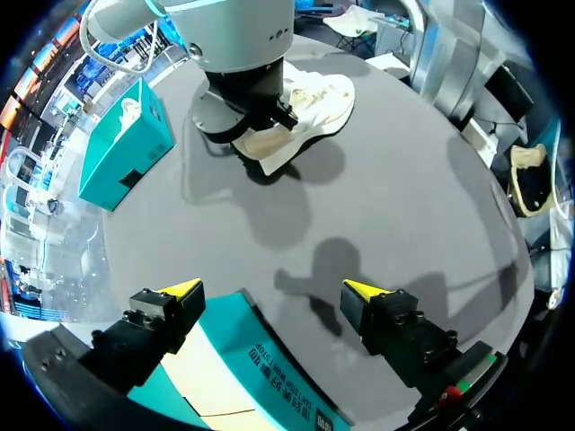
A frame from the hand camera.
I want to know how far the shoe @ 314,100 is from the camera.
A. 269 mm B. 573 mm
A
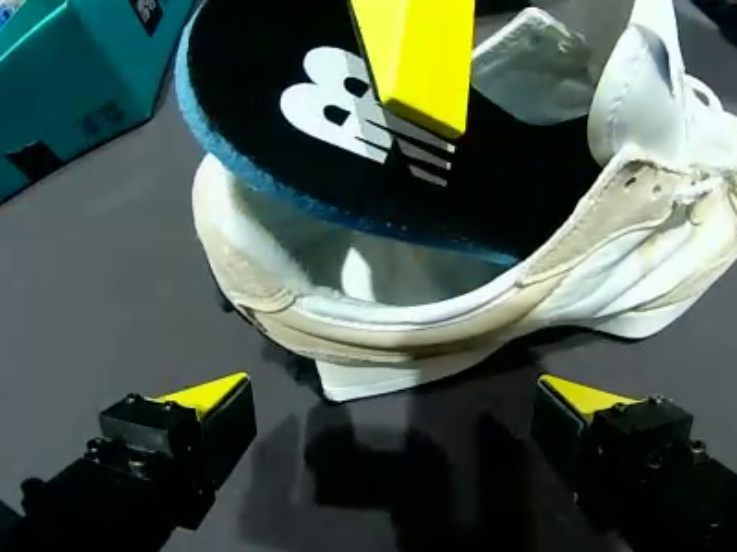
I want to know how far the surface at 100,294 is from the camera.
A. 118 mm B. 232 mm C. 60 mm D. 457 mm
B
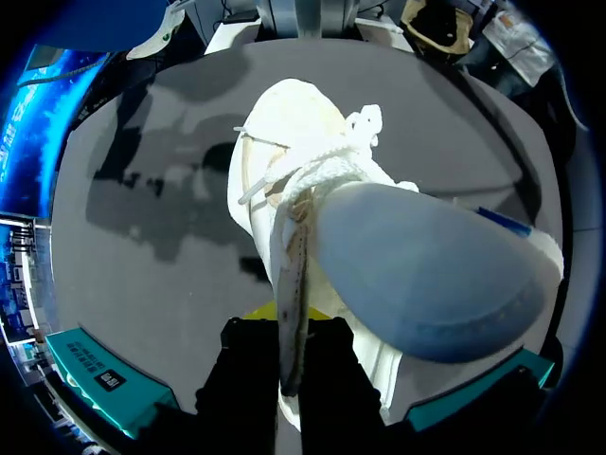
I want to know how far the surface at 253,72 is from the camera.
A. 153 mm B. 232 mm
B
